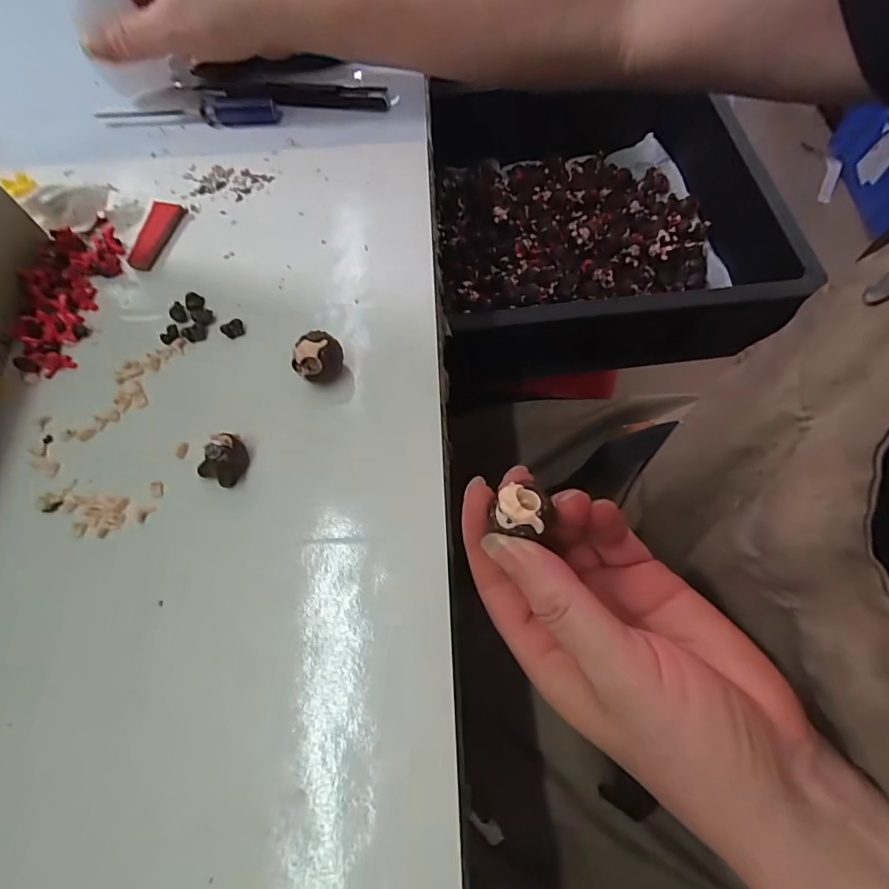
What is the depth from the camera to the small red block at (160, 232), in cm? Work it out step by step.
Opposite edges: (172, 203), (133, 269)
Real span across the view: about 4.6 cm
Span in pixels = sqrt((172 - 133)^2 + (269 - 203)^2) = 77 px
Focal length: about 480 px
Distance = focal length * real span / span in pixels = 480 * 4.6 / 77 = 28.7 cm
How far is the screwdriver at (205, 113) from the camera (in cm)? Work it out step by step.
Opposite edges: (95, 114), (281, 113)
Real span across the view: about 12.8 cm
Span in pixels = sqrt((281 - 95)^2 + (114 - 113)^2) = 186 px
Distance = focal length * real span / span in pixels = 480 * 12.8 / 186 = 33.0 cm
